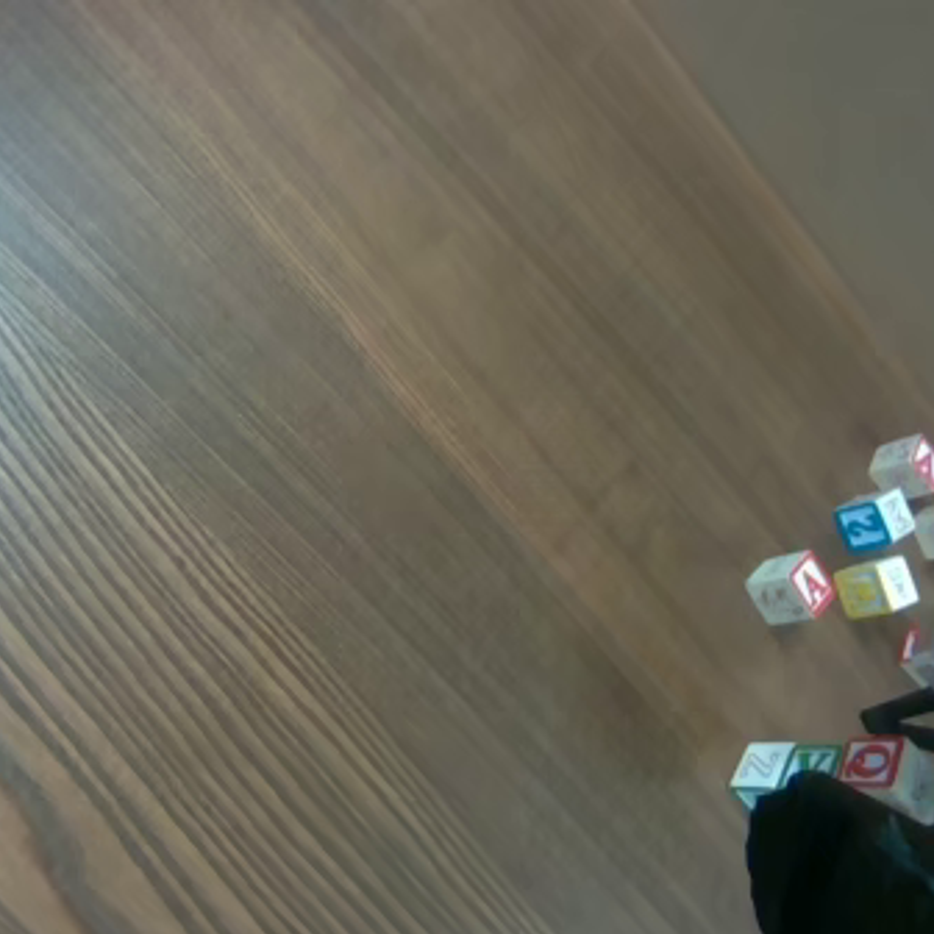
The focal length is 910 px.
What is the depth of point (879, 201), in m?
0.606
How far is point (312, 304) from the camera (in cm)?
43.2
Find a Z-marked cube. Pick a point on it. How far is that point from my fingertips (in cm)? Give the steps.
Where the fingertips would meet: pixel (336, 821), depth ≈ 9.5 cm
Z-marked cube: pixel (790, 582), depth ≈ 49.9 cm
Forward = object depth − fingertip depth = 49.9 − 9.5 = 40.4 cm
Right of the fingertips ≈ 24.8 cm
Down from the fingertips ≈ 1.1 cm
Straight-line distance = √(forward² + right² + down²) = √(40.4² + 24.8² + 1.1²) = 47.4 cm
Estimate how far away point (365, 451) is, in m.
0.424
